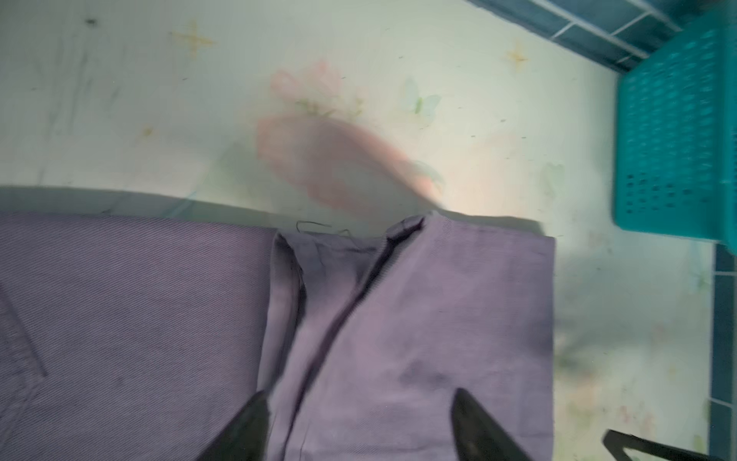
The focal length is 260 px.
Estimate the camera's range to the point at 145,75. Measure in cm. Close to 18.3 cm.
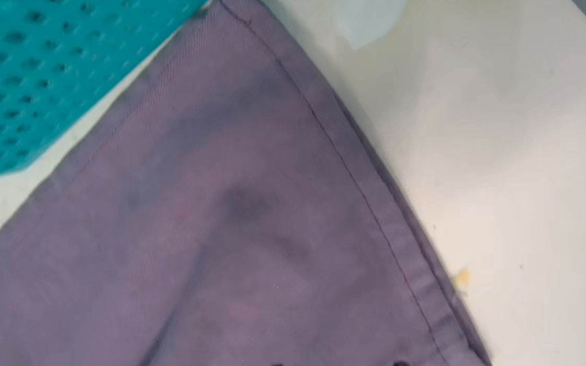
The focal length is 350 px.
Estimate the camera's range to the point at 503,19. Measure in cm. Close to 15.3 cm.
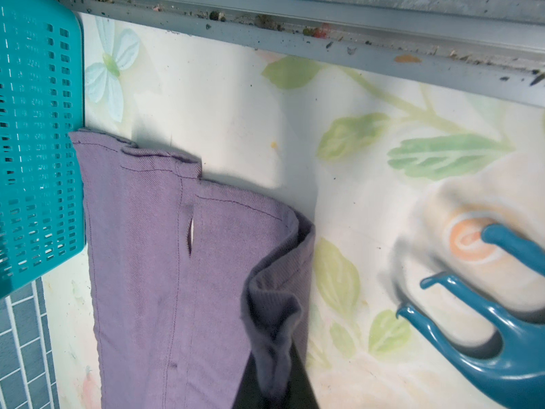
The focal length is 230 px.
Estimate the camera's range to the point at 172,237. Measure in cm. Close to 23.0 cm.
